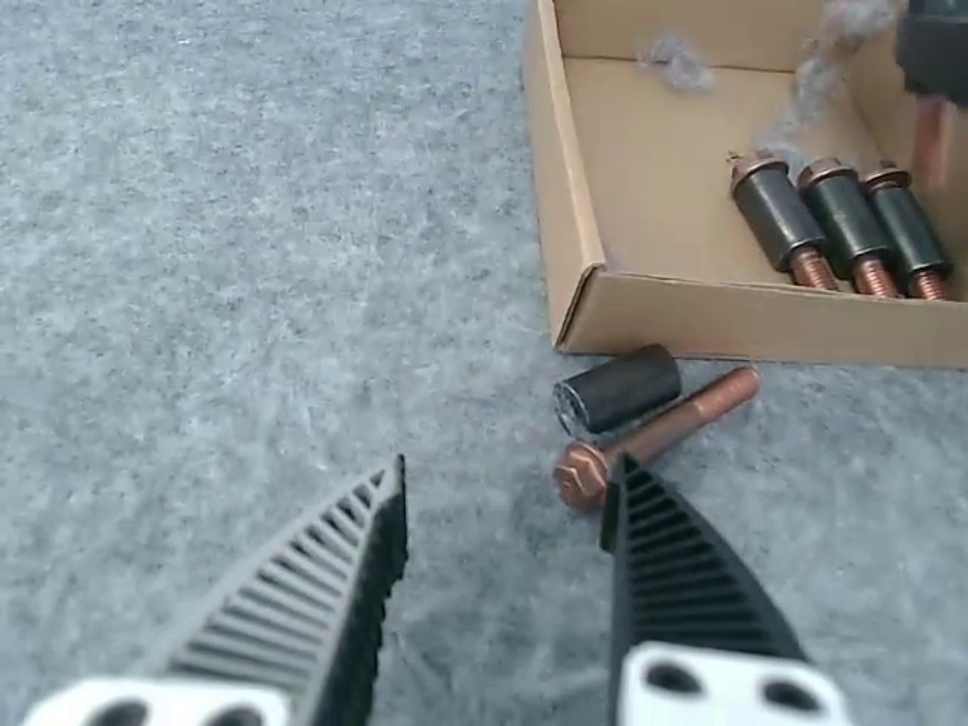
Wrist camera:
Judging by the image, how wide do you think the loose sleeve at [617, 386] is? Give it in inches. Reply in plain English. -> Close to 0.6 inches.
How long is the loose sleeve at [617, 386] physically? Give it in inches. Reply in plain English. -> around 1.4 inches
